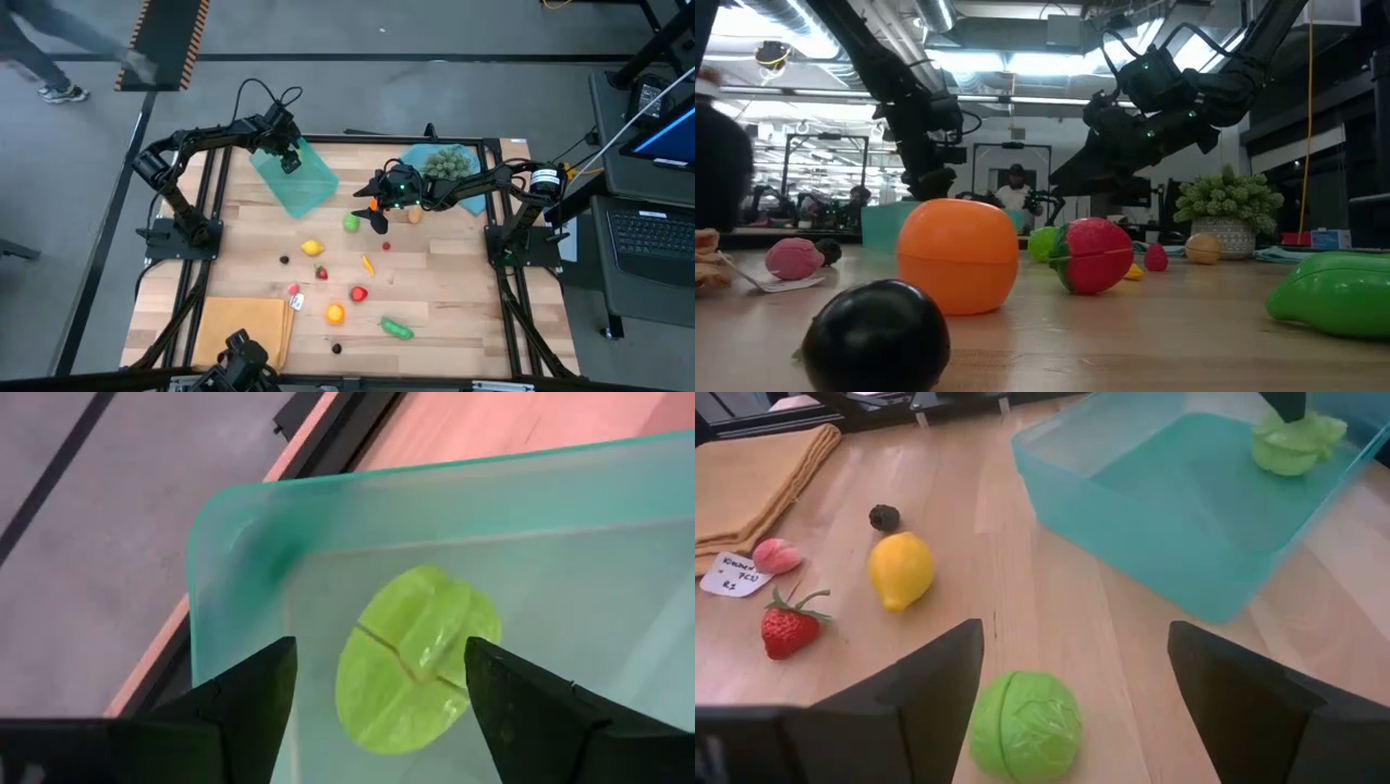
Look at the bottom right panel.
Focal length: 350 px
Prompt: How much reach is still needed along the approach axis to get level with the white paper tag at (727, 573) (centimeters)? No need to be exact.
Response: The white paper tag at (727, 573): 18 centimeters.

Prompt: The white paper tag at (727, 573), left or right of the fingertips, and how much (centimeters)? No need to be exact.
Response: For the white paper tag at (727, 573): 27 centimeters left.

